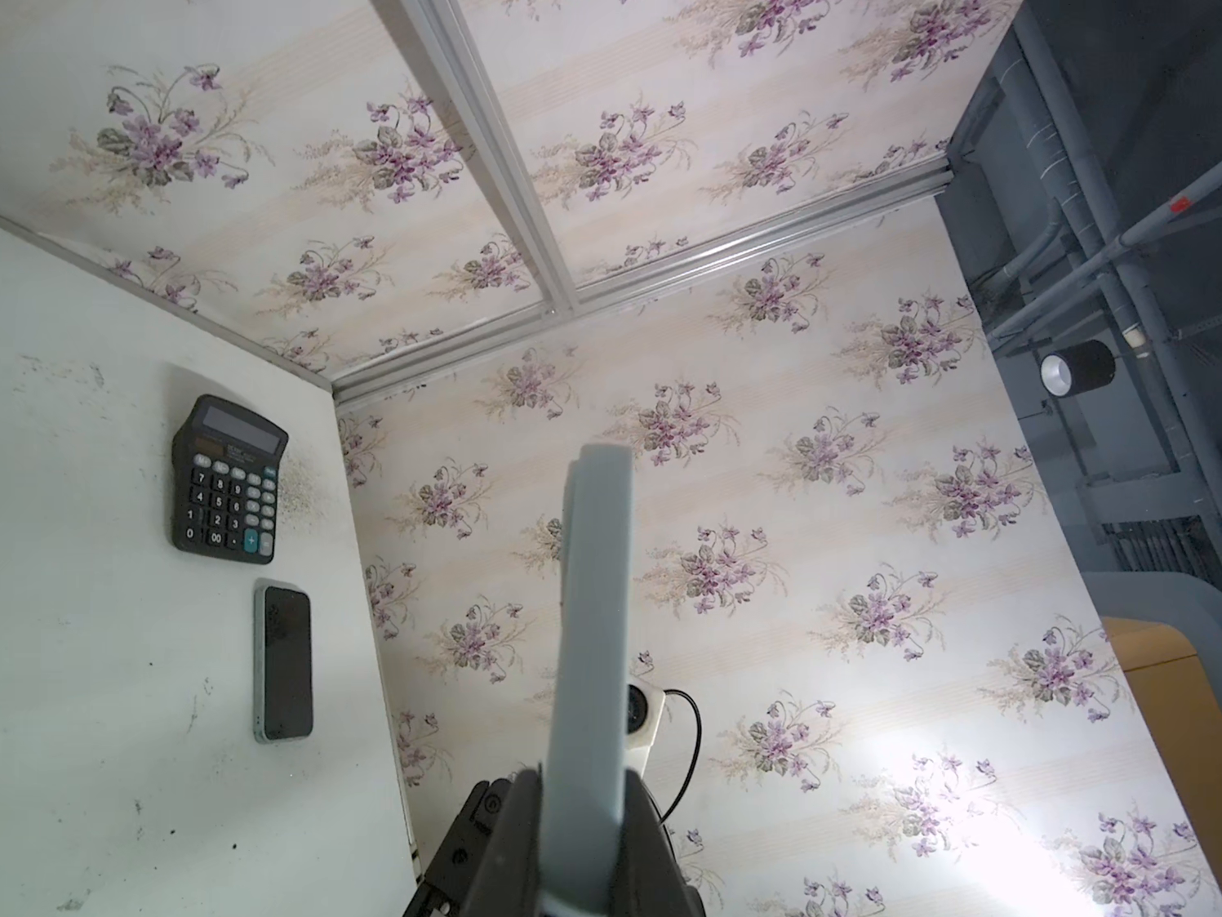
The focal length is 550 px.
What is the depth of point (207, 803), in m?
0.47
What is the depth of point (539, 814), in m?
0.08
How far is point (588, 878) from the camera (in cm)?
7.1
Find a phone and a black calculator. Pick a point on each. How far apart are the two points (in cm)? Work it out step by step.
Phone: pixel (282, 692), depth ≈ 57.1 cm
Black calculator: pixel (227, 451), depth ≈ 56.5 cm
Gap across the image ≈ 23.9 cm
Depth gap = 57.1 - 56.5 = 0.6 cm
Straight-line distance = √(gap across the image² + depth gap²) = √(23.9² + 0.6²) = 23.9 cm
